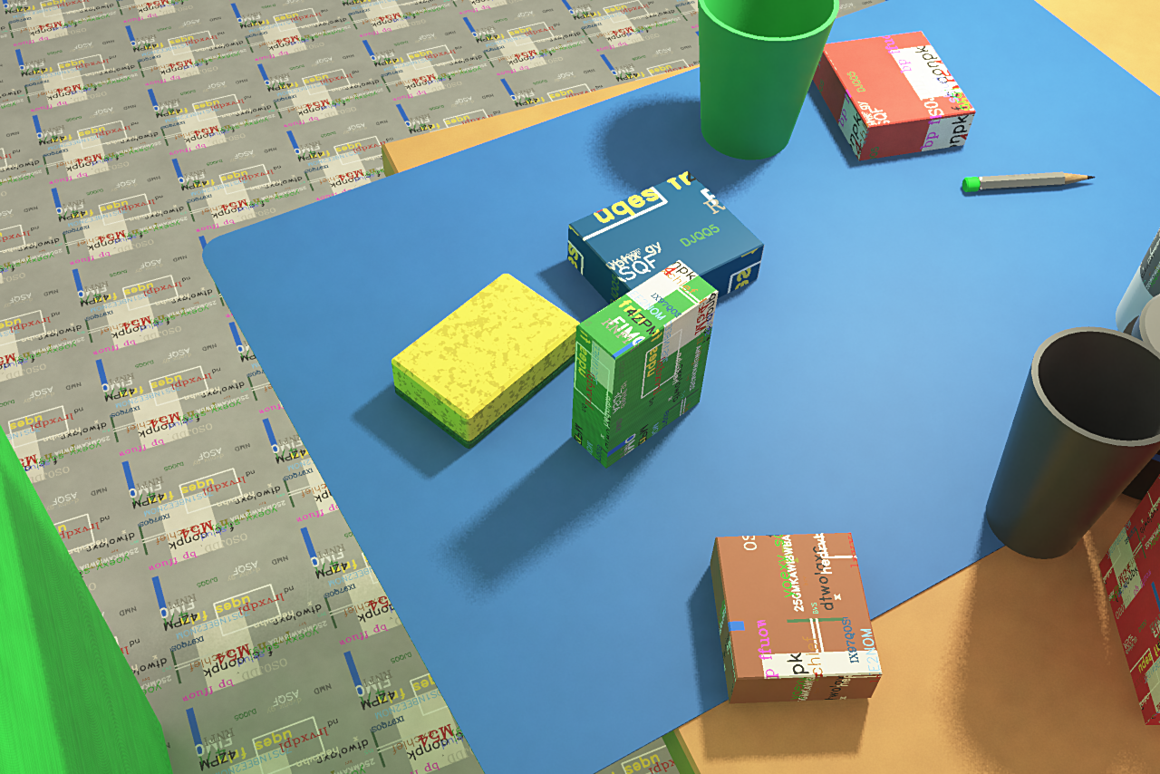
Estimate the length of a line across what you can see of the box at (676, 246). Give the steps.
Actual span ≈ 9.6 cm
Opposite edges: (591, 284), (737, 219)
Apparent span = √((737 − 591)² + (284 − 219)²) = 160 px
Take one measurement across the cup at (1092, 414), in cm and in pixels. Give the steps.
Actual span ≈ 12.4 cm
Opposite edges: (1046, 558), (1119, 331)
Apparent span = √((1119 − 1046)² + (558 − 331)²) = 238 px
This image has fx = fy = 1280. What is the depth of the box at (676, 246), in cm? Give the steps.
Distance = focal length × actual span ÷ apparent span = 1280 × 9.6 ÷ 160 = 76.8 cm
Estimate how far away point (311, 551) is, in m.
1.444
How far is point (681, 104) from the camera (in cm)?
88.0
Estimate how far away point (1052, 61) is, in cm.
92.3
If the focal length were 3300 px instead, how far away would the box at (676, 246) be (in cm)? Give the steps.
Distance = focal length × actual span ÷ apparent span = 3300 × 9.6 ÷ 160 = 198.0 cm
